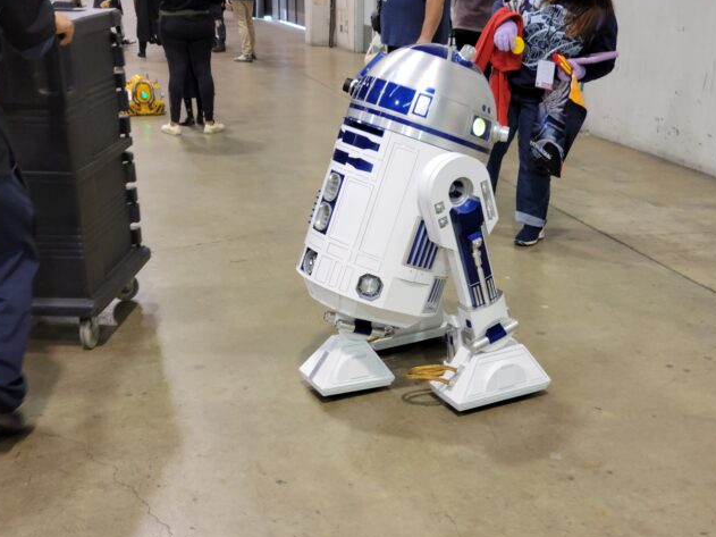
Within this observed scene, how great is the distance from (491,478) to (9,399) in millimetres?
1361

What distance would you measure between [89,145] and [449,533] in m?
1.82

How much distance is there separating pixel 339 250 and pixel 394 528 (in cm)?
81

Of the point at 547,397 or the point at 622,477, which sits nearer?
the point at 622,477

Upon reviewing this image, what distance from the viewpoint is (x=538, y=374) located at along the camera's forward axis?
8.55ft

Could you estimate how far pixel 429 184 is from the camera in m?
2.26

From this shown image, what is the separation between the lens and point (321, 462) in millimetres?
2256

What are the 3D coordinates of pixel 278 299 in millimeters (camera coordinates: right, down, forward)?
(-330, 128, 3391)

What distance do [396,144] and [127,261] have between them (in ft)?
4.67

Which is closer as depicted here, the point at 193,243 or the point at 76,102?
the point at 76,102

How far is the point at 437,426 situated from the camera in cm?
247

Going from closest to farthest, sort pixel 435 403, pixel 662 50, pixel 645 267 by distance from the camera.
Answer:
pixel 435 403, pixel 645 267, pixel 662 50

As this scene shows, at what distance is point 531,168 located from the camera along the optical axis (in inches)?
154

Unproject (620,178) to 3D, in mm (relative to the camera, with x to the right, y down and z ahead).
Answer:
(1756, -599, 5439)

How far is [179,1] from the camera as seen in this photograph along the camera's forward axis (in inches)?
231

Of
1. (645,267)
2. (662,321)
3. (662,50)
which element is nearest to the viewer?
(662,321)

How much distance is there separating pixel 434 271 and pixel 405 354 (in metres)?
0.58

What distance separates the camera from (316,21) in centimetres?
1278

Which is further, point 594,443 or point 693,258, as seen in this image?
point 693,258

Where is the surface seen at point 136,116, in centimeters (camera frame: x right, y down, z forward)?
(-196, -134, 724)

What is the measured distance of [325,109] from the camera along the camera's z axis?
7.59 metres

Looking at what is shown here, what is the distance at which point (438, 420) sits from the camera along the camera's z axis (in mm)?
2499

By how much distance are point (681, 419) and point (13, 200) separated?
6.76ft
